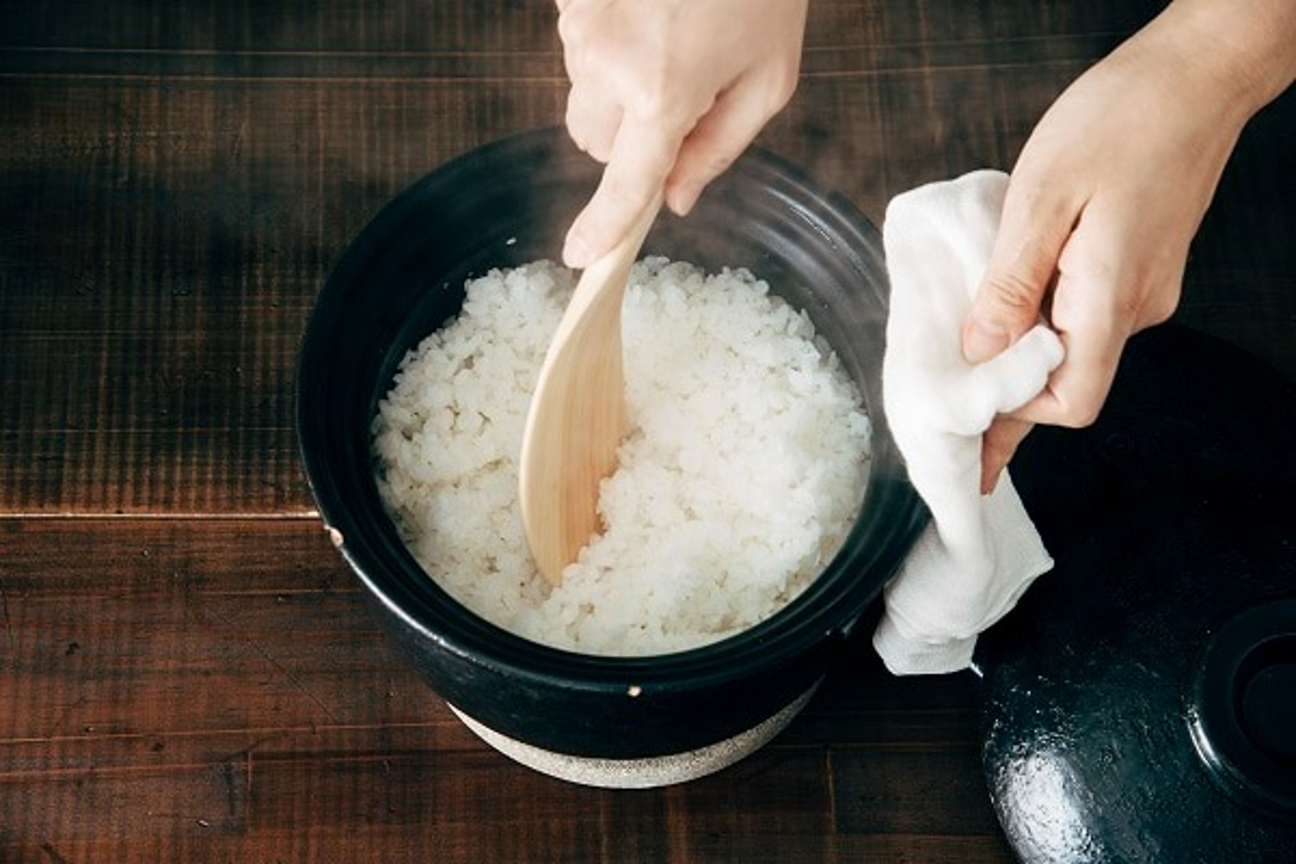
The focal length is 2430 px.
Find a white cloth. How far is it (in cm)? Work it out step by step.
Position in the image: (951, 430)
Opposite edges: (947, 184), (955, 668)
Apparent span = sqrt((955 - 947)^2 + (668 - 184)^2) = 484 px
Real span: about 16.7 cm
Distance = focal length * real span / apparent span = 2430 * 16.7 / 484 = 83.8 cm
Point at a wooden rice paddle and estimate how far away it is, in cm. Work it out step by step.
Position in the image: (579, 411)
Opposite edges: (545, 575), (657, 199)
Apparent span = sqrt((657 - 545)^2 + (575 - 199)^2) = 392 px
Real span: about 14.2 cm
Distance = focal length * real span / apparent span = 2430 * 14.2 / 392 = 88.0 cm
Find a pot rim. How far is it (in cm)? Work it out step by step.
Position in the image: (560, 664)
Opposite edges: (297, 417), (910, 538)
Apparent span = sqrt((910 - 297)^2 + (538 - 417)^2) = 625 px
Real span: about 21.7 cm
Distance = focal length * real span / apparent span = 2430 * 21.7 / 625 = 84.4 cm
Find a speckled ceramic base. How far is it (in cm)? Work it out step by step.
Position in the image: (644, 765)
Opposite edges: (489, 744), (808, 700)
Apparent span = sqrt((808 - 489)^2 + (744 - 700)^2) = 322 px
Real span: about 12.5 cm
Distance = focal length * real span / apparent span = 2430 * 12.5 / 322 = 94.3 cm
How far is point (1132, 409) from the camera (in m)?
0.932
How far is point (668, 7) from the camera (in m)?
0.817
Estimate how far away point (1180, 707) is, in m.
0.831
